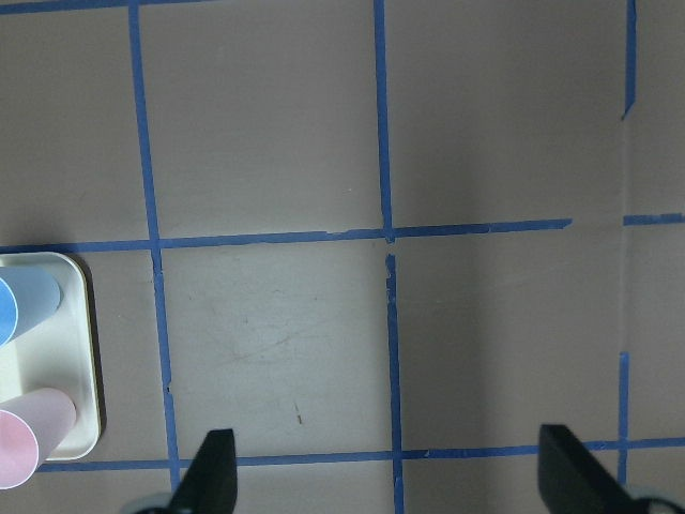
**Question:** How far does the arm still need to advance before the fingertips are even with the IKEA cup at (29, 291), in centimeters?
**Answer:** 29.5 cm

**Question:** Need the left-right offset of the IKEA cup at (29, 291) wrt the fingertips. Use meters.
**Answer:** 0.306 m to the left

